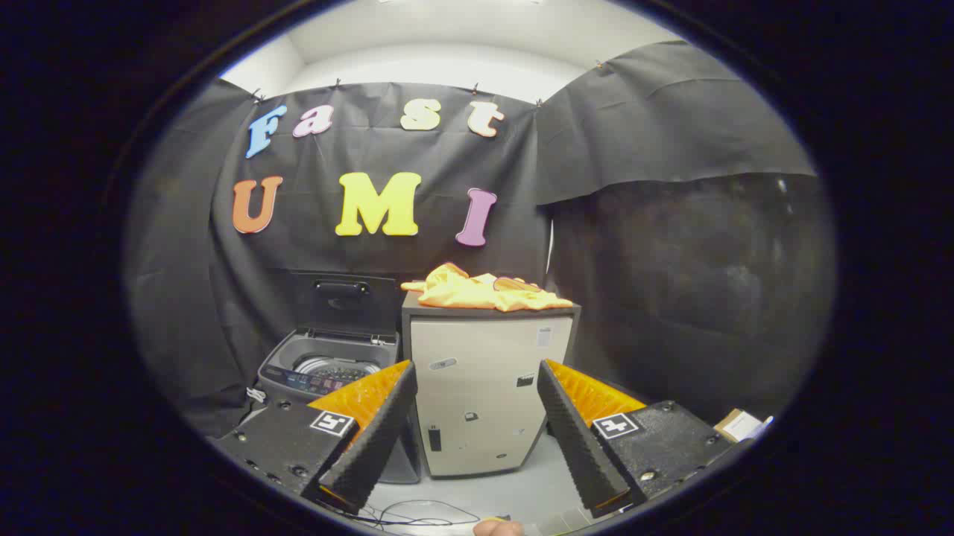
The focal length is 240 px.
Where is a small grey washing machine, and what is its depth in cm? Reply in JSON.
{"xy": [343, 345], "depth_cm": 65.5}
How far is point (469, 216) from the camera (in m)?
1.060
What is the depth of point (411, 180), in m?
0.936
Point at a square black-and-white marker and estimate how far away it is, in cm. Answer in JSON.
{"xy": [614, 425], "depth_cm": 6.8}
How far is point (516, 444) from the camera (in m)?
0.574
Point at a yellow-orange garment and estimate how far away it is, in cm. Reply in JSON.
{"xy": [452, 289], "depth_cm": 46.3}
